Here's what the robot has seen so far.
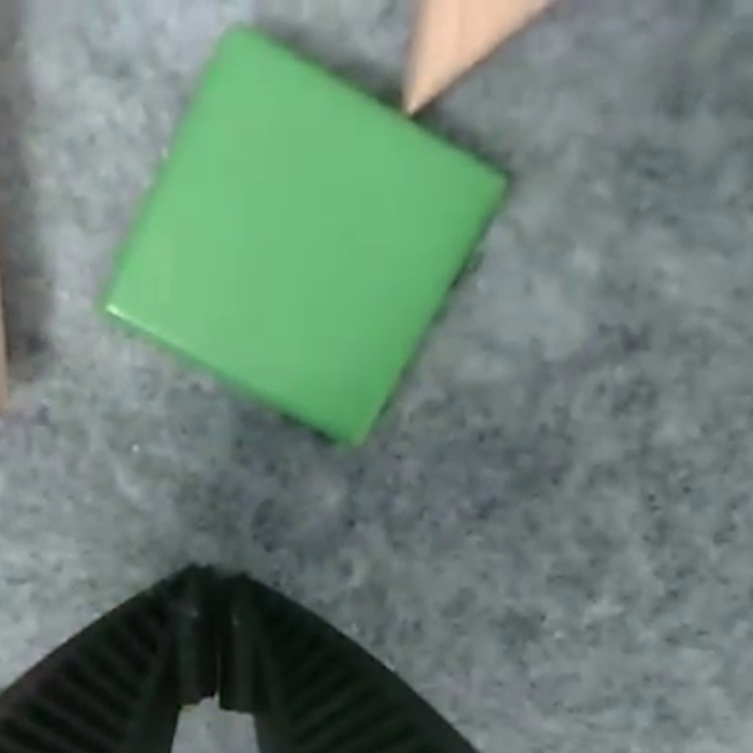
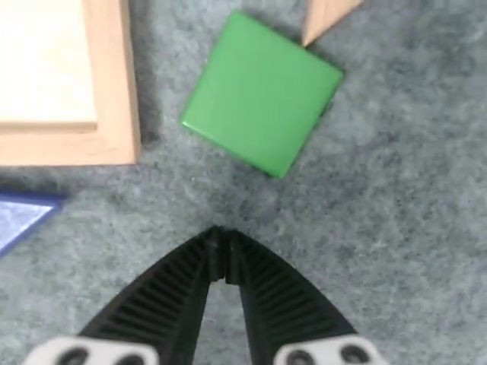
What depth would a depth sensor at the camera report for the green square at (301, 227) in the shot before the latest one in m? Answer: 0.096
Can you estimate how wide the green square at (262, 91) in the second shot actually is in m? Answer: 0.035
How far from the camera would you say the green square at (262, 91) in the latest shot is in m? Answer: 0.096
